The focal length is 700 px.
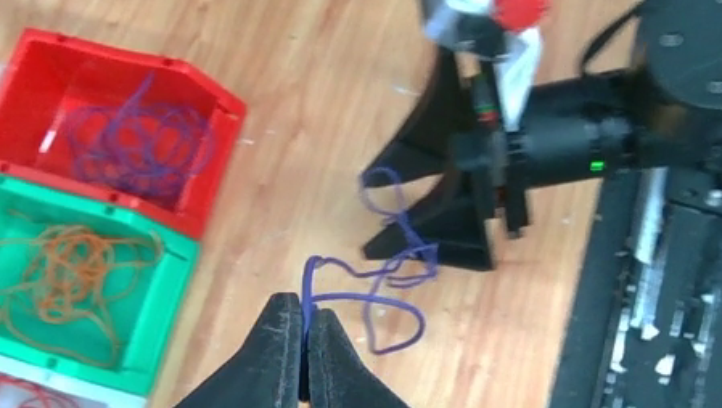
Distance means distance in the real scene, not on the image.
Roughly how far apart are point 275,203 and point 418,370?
0.175 meters

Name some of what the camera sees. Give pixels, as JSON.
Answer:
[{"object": "thin purple cable", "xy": [367, 296]}]

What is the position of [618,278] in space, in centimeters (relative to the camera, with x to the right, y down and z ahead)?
(19.8, 5.9, 55.4)

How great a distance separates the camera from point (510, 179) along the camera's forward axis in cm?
37.4

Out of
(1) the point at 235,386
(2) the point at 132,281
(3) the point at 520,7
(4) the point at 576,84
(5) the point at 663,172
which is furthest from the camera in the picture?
(5) the point at 663,172

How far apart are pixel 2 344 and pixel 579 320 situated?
423 mm

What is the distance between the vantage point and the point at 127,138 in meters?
0.580

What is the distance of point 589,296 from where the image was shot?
55.1 cm

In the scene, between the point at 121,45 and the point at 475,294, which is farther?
the point at 121,45

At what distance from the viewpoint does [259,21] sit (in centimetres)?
62.0

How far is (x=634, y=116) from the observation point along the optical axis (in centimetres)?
34.6

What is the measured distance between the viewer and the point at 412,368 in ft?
1.738

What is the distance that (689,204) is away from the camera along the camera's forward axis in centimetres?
56.4

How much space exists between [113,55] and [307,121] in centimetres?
16.5

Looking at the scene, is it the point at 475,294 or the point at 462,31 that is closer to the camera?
the point at 462,31

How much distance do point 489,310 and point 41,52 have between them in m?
0.409

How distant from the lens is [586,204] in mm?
570

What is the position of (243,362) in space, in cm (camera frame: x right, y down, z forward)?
(-1.8, 2.4, 10.3)
